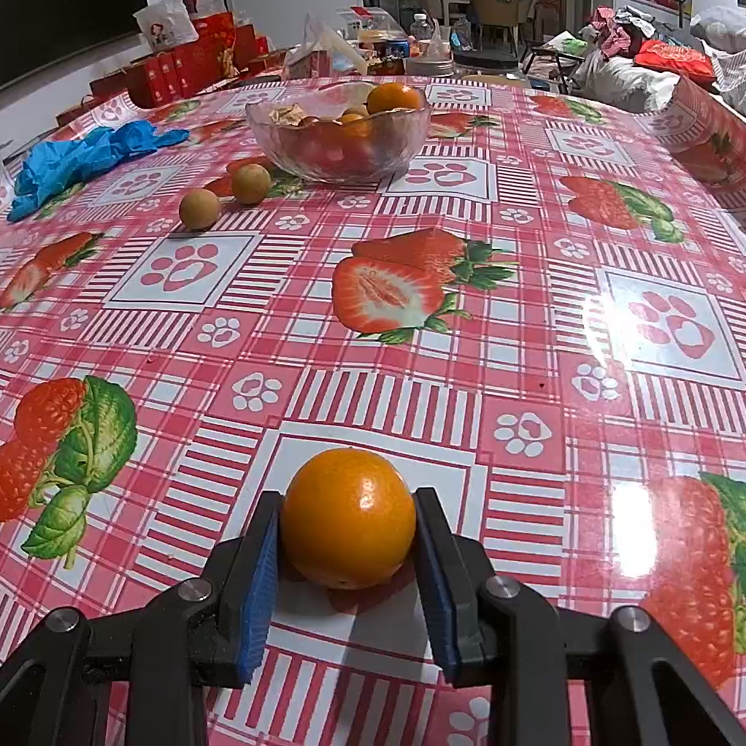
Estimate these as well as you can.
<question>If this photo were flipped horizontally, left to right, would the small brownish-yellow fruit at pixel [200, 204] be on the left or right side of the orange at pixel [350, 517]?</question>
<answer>right</answer>
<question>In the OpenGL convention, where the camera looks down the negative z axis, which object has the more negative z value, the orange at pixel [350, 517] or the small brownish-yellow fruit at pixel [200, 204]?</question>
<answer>the small brownish-yellow fruit</answer>
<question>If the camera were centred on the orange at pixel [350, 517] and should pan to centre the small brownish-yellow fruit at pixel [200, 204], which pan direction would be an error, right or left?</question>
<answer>right</answer>
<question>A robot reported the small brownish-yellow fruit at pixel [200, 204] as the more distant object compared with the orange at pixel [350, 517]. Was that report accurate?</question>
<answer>yes</answer>
